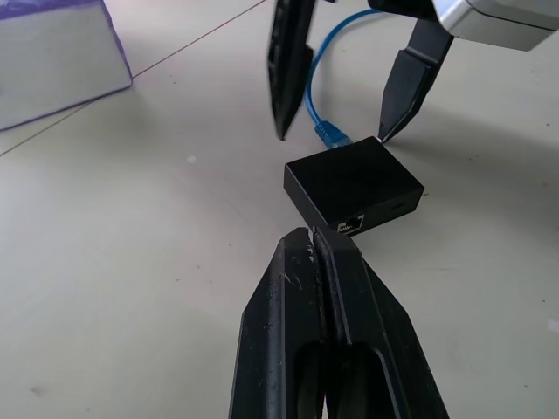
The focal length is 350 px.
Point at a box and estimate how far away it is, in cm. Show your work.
Location: (354, 185)
Edges: (296, 206), (407, 171)
Size in the image = √((407 - 296)² + (206 - 171)²) = 116 px
Physical size ≈ 5.7 cm
Distance = focal length × physical size / size in the image = 350 × 5.7 / 116 = 17.2 cm
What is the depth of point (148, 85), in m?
0.236
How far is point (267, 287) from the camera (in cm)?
7.0
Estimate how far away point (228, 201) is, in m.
0.172
